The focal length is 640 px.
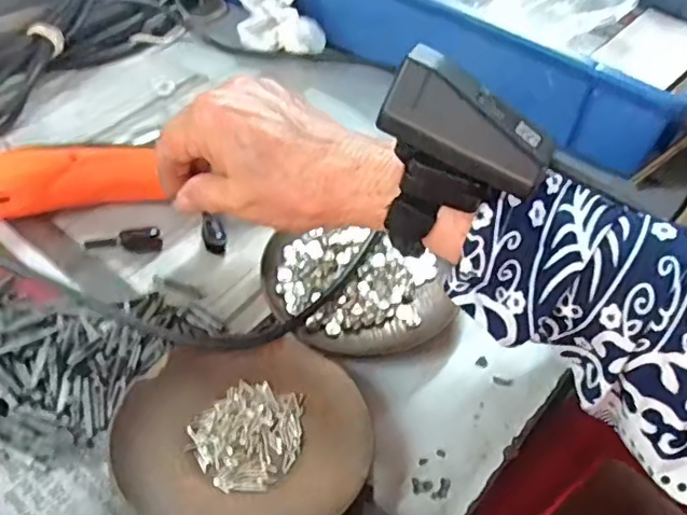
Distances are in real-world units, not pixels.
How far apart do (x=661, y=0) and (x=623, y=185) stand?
276 millimetres

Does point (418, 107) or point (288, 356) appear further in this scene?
point (288, 356)

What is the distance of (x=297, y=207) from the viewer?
0.30m

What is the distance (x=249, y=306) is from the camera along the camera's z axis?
0.36m

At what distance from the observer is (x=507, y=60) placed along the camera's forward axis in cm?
46.1

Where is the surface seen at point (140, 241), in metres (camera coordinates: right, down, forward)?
(-0.118, -0.006, 0.390)

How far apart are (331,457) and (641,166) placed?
30.3 centimetres

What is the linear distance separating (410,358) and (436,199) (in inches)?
4.17

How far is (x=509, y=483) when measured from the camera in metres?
0.74

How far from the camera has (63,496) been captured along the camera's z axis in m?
0.28

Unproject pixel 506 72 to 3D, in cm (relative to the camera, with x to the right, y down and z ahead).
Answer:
(11.8, -12.6, 46.6)

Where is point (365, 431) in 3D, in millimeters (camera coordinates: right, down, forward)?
(11, 84, 294)

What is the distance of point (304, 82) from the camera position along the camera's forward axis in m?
0.53

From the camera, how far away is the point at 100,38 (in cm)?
54.7

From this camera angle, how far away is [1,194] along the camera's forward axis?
383mm

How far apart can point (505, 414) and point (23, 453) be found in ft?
0.77

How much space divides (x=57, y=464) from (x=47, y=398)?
0.110ft

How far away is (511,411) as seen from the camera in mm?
321

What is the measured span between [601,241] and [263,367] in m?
0.17
